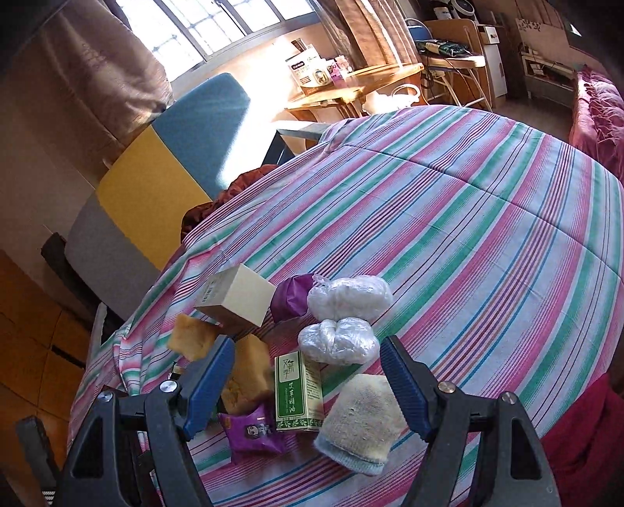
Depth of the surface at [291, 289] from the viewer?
24.4 cm
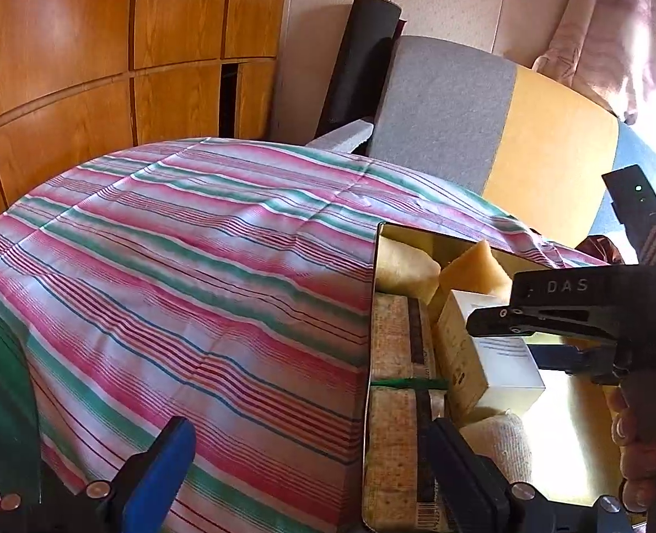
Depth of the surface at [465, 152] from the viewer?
92.6 cm
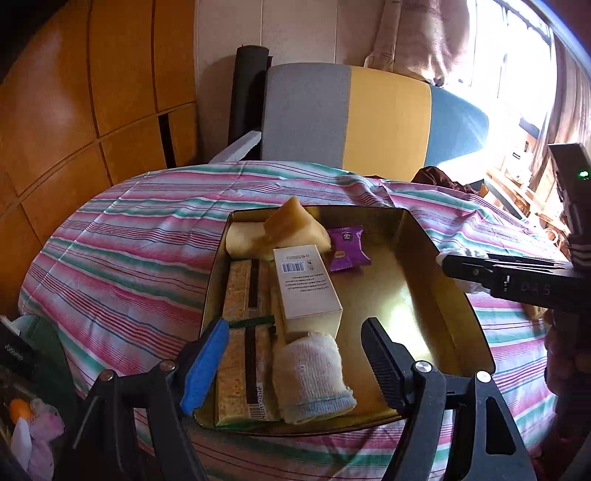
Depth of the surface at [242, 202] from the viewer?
42.3 cm
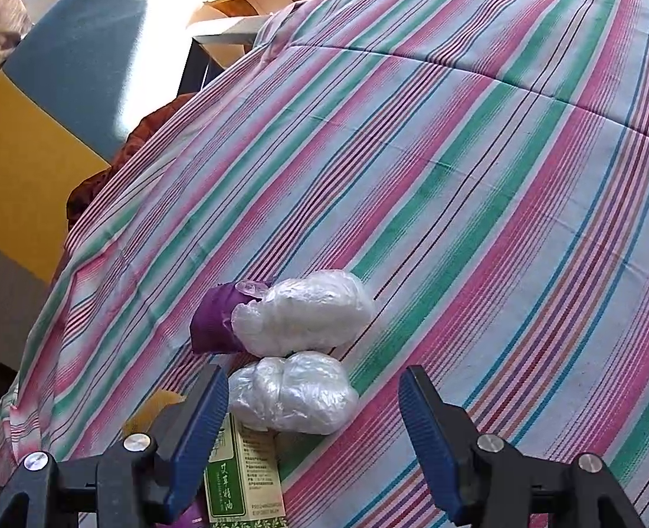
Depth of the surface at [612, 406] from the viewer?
11.6 cm
